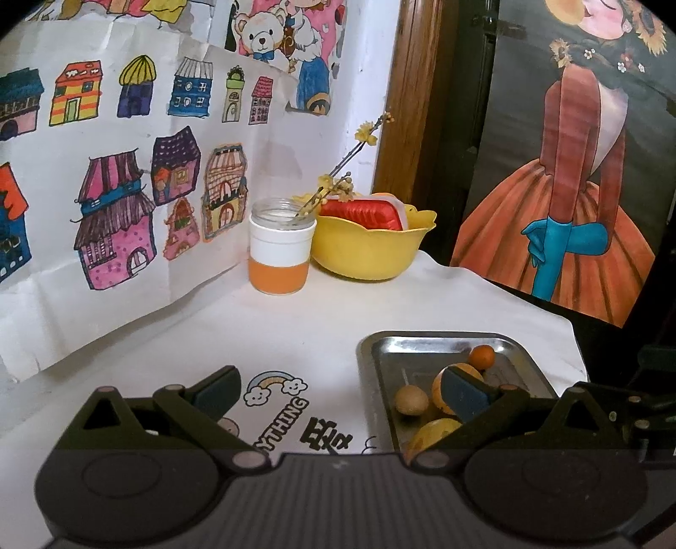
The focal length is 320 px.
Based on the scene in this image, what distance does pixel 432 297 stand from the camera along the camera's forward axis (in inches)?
18.18

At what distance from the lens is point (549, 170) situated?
598mm

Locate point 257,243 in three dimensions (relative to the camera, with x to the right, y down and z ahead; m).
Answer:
(-0.100, -0.061, 0.366)

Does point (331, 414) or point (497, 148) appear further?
point (497, 148)

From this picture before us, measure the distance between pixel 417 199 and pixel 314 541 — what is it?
653 mm

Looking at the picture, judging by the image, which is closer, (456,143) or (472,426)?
(472,426)

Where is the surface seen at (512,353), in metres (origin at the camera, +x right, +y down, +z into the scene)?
(0.210, 0.073, 0.338)

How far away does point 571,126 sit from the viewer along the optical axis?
525 mm

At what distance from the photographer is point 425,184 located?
0.656m

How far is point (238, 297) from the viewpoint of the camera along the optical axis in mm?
384

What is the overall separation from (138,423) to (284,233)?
0.306 meters

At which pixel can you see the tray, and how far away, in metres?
[423, 338], 0.342 metres

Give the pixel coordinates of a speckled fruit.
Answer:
[436,387]

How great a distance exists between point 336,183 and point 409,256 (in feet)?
0.492

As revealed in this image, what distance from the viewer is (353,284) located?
463 mm

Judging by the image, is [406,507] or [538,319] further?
[538,319]

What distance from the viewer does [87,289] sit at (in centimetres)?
19.8

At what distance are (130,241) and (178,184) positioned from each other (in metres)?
0.070

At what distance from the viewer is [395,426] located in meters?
0.247
